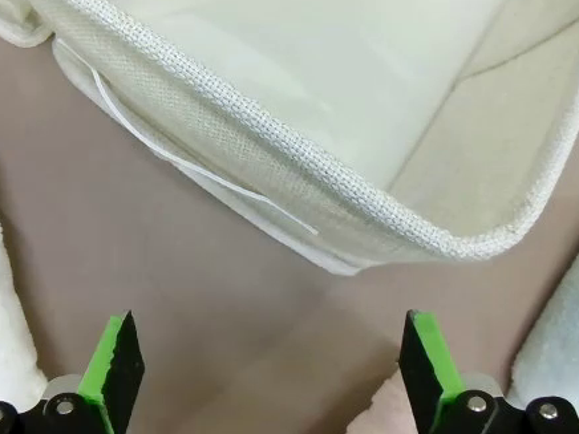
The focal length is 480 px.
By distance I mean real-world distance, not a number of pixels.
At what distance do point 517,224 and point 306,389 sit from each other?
0.537ft

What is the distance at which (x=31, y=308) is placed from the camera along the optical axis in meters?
0.23

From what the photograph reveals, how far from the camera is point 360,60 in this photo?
274mm

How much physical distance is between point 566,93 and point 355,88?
142 millimetres

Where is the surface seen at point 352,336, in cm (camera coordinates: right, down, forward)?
(3.5, 6.6, 26.0)

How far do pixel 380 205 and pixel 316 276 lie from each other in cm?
13.9

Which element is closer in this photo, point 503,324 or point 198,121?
point 198,121

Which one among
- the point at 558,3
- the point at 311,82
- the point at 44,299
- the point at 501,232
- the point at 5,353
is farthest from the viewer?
the point at 311,82

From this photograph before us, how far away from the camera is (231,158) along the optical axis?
0.16 m

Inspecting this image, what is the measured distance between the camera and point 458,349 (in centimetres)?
27.1

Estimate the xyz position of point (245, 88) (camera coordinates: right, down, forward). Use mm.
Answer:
(-24, -71, 259)

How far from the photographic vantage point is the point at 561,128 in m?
0.14

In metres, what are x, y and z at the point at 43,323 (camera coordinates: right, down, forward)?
(-0.130, 0.058, 0.229)

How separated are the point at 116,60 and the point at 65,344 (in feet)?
0.53

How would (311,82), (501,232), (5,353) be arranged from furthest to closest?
(311,82) > (5,353) > (501,232)

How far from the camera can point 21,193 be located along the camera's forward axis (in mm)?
234

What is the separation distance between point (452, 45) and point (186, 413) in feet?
0.89

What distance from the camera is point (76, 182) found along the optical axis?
0.788 ft

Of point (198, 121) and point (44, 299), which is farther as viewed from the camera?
point (44, 299)

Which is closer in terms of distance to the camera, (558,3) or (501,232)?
(501,232)

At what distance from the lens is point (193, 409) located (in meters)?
0.24

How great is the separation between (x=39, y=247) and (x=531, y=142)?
235 mm

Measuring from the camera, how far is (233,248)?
0.828 ft
